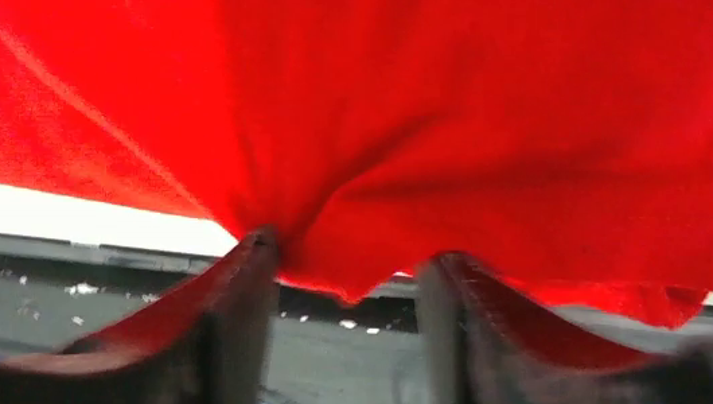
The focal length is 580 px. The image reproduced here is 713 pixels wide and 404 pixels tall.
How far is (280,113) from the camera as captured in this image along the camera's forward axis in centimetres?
14.5

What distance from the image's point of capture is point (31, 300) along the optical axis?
246mm

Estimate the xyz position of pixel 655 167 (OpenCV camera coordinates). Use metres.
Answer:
(0.068, -0.008, 0.132)

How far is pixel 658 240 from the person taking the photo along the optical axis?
136 millimetres

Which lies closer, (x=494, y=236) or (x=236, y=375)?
(x=236, y=375)

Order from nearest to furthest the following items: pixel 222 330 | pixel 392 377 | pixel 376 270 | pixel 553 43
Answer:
pixel 222 330
pixel 553 43
pixel 376 270
pixel 392 377

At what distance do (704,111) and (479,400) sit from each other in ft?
0.297

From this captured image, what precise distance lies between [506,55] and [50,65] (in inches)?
4.82

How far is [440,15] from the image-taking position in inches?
4.96

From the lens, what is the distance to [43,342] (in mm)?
264

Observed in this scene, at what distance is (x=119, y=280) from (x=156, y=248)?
0.091ft

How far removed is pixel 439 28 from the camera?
0.128 m

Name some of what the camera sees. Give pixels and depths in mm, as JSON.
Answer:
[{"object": "red cloth", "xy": [378, 63], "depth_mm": 135}]

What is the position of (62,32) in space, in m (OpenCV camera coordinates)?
(-0.079, -0.045, 0.152)

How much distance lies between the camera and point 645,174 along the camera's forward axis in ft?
0.439

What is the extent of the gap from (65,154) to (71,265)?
0.208 ft

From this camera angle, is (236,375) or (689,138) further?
(689,138)

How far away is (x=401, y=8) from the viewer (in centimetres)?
12.7
